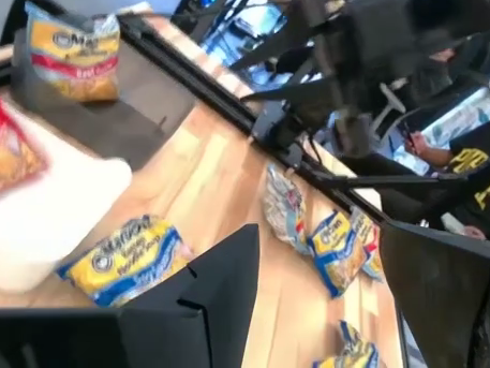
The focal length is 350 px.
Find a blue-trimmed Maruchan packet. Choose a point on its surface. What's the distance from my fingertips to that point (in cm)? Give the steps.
Where the fingertips would meet: at (318, 239), depth ≈ 11.0 cm
Blue-trimmed Maruchan packet: at (140, 254), depth ≈ 36.7 cm
Ahead = object depth - fingertip depth = 36.7 - 11.0 = 25.7 cm
Right of the fingertips ≈ -16.4 cm
Down from the fingertips ≈ 6.2 cm
Total distance = sqrt(ahead^2 + right^2 + down^2) = sqrt(25.7^2 + (-16.4)^2 + 6.2^2) = 31.1 cm
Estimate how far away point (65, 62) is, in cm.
40.5
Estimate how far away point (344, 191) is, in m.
0.83
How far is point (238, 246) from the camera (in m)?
0.09
